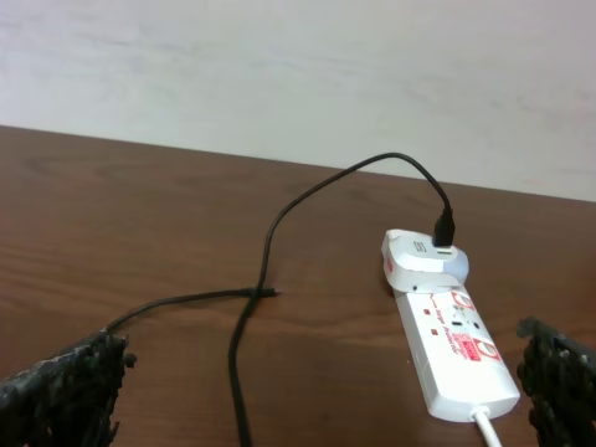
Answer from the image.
From the end effector fingertips to the white adapter near column 471, row 391 it is 21 cm.
